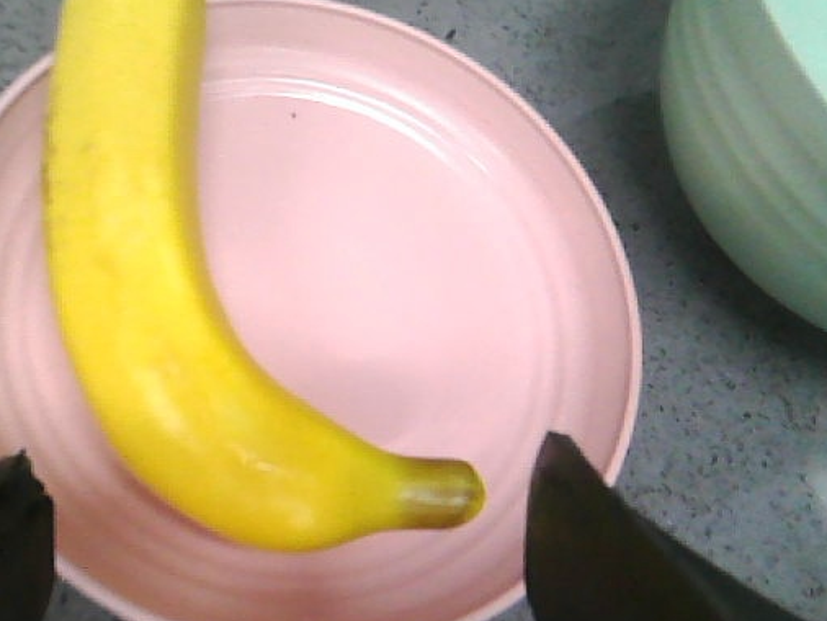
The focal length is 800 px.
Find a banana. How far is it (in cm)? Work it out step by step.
Position in the image: (156, 299)
Opposite edges: (57, 39), (342, 542)
Size in pixels = √((342 - 57)² + (542 - 39)²) = 578 px
Real size ≈ 14.3 cm
Distance = focal length · real size / size in pixels = 800 · 14.3 / 578 = 19.8 cm
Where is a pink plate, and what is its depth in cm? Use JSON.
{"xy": [474, 314], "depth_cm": 24.9}
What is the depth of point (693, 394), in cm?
26.1
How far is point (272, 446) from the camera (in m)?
0.18
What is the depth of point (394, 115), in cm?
26.4
